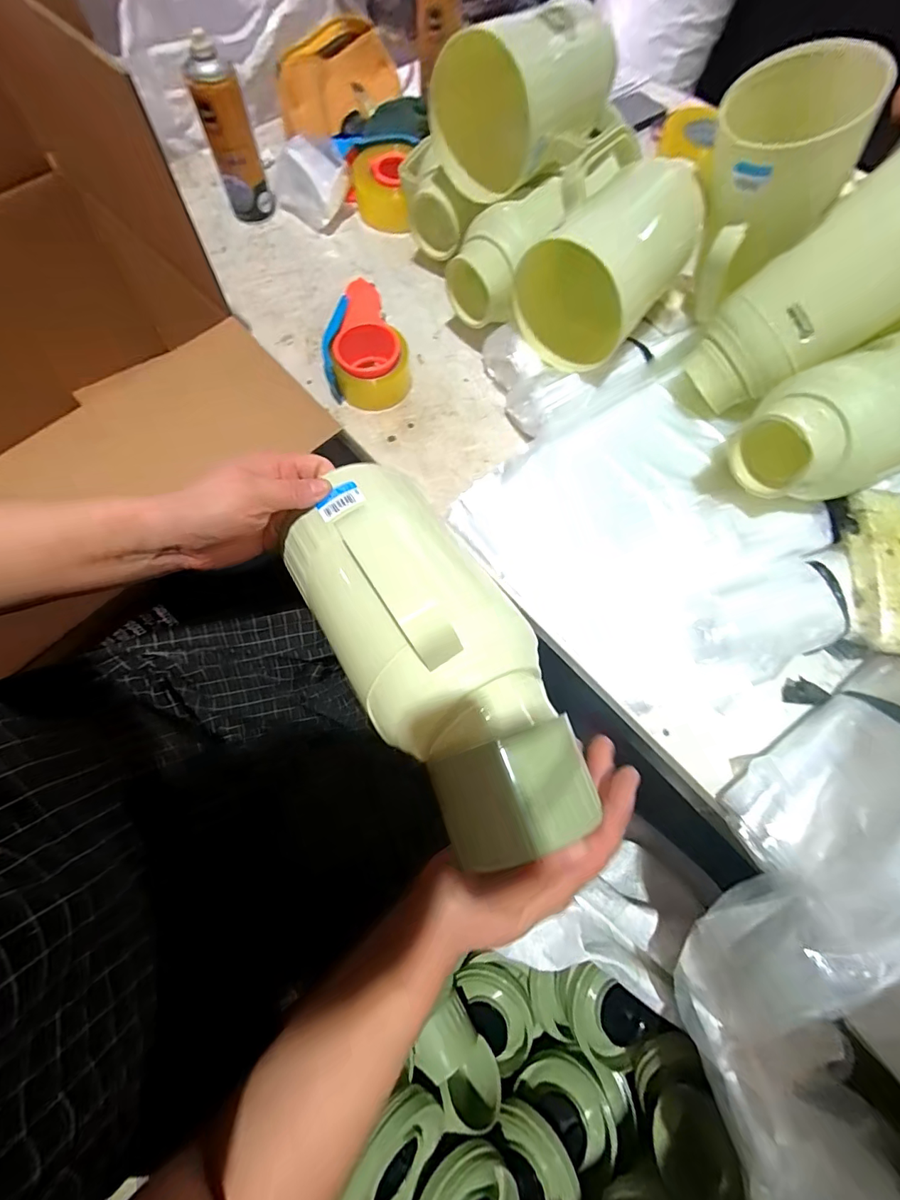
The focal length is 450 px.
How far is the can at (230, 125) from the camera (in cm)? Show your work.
Edges: (193, 32), (263, 220)
Real span ≈ 28.4 cm
Apparent span = √((263 − 193)² + (220 − 32)²) = 201 px
Distance from the camera = focal length × real span ÷ apparent span = 450 × 28.4 ÷ 201 = 63.6 cm
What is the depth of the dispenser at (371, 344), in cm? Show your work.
Edges: (357, 278), (377, 412)
Real span ≈ 17.8 cm
Apparent span = √((377 − 357)² + (412 − 278)²) = 135 px
Distance from the camera = focal length × real span ÷ apparent span = 450 × 17.8 ÷ 135 = 59.3 cm
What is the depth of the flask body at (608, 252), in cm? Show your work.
Edges: (690, 164), (531, 346)
Real span ≈ 28.1 cm
Apparent span = √((690 − 531)² + (346 − 164)²) = 242 px
Distance from the camera = focal length × real span ÷ apparent span = 450 × 28.1 ÷ 242 = 52.3 cm
